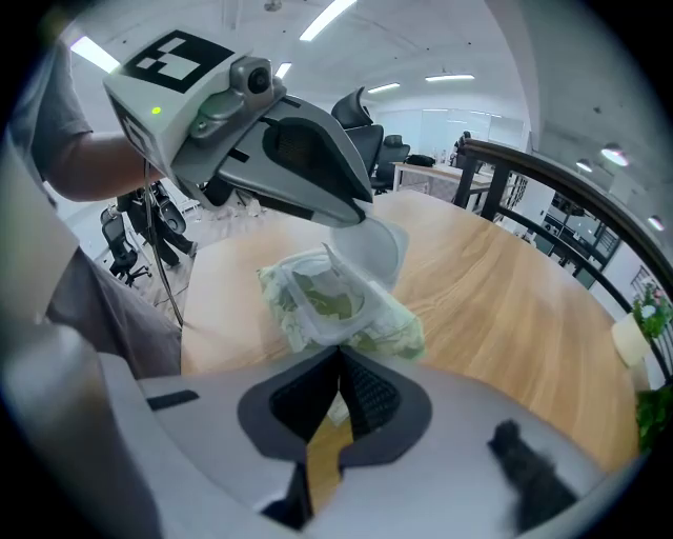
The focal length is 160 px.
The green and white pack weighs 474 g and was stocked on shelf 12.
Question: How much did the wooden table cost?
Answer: I can't tell what the table cost from this photo.

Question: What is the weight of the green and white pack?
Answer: The green and white pack weighs 474 g.

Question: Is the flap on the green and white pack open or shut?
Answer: The flap on the pack is open.

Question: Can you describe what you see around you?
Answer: I see a round wooden table with a soft green and white pack on it, and another gripper with a black-and-white marker reaching in from the left, next to a person. Behind the table is a bright office with black chairs, desks and ceiling lights. On the right there are a dark railing and a potted plant.

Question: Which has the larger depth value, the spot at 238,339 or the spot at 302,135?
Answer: spot at 238,339

